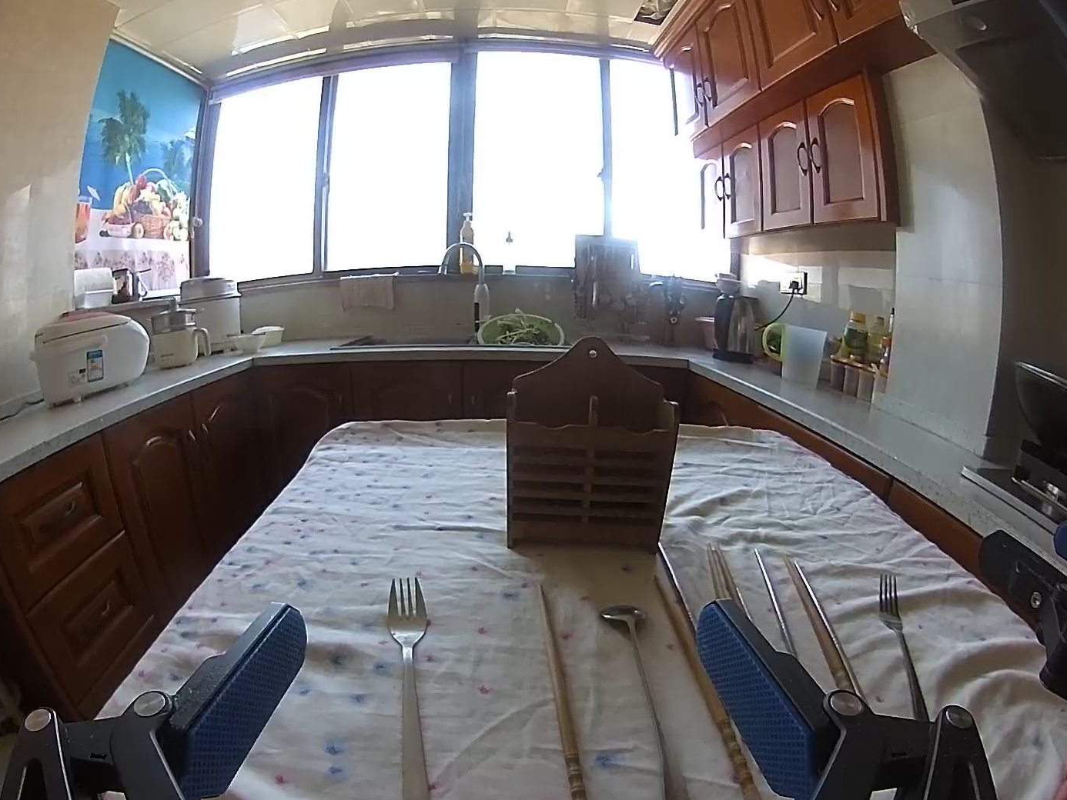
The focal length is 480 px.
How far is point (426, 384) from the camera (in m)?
1.427
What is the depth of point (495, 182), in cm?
185.4
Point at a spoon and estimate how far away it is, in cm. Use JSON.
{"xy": [617, 616], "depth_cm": 32.4}
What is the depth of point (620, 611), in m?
0.333
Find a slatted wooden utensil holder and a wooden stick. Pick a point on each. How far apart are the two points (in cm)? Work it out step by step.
Slatted wooden utensil holder: pixel (591, 429), depth ≈ 38.3 cm
Wooden stick: pixel (566, 721), depth ≈ 24.0 cm
Gap in the image plane ≈ 17.9 cm
Depth gap = 38.3 - 24.0 = 14.3 cm
Distance = sqrt(gap in the image plane^2 + depth gap^2) = sqrt(17.9^2 + 14.3^2) = 22.9 cm
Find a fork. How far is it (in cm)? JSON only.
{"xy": [407, 609], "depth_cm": 33.2}
